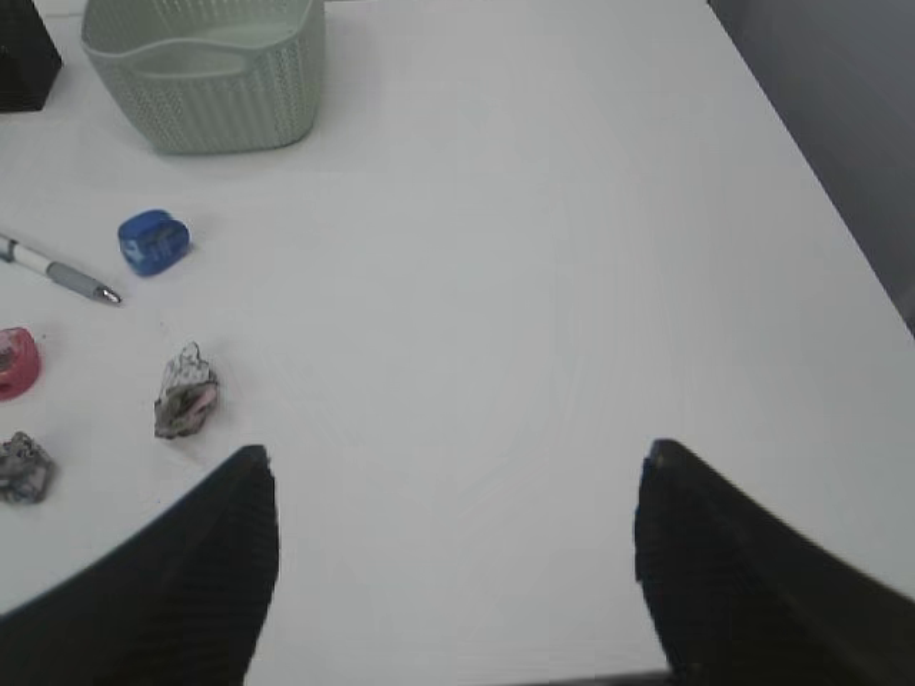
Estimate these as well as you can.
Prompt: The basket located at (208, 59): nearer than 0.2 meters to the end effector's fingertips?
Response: nope

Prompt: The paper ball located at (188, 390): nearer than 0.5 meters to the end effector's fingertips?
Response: yep

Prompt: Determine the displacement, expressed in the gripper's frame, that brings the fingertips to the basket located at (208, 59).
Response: left 0.149 meters, then up 0.036 meters, then forward 0.381 meters

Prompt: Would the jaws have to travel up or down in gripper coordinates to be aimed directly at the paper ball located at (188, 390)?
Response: down

